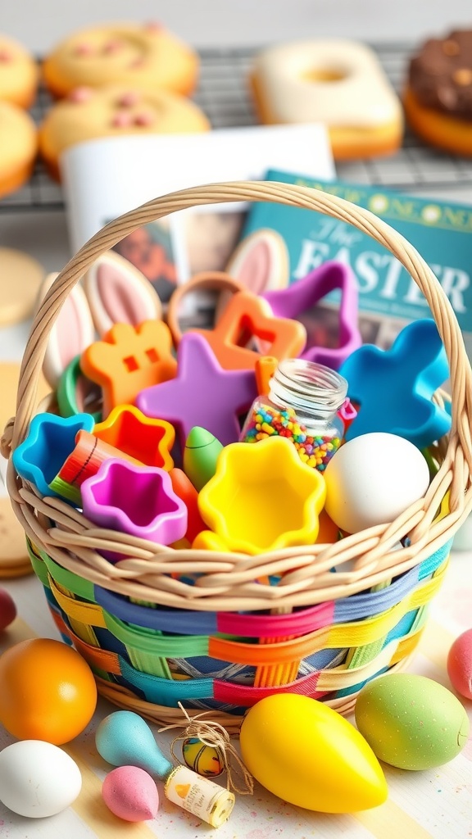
1. distance from the white book seen at (179, 169) to the spot at (211, 609)?
39.4 cm
2. Do you think the yellow plastic egg seen at (310, 755) or the blue bunny cookie cutter seen at (400, 385) is closer to the camera?
The yellow plastic egg
3. From this vantage point, how far off is the purple star cookie cutter seen at (201, 393)?
70.5 cm
4. Let me know the depth of the white book.
90.2 cm
5. how far behind the spot at (329, 501), depth-wise, is the spot at (29, 245)?
34.2 cm
6. depth of the spot at (211, 609)
58.1 cm
7. Let me know the depth of the spot at (4, 13).
123.9 cm
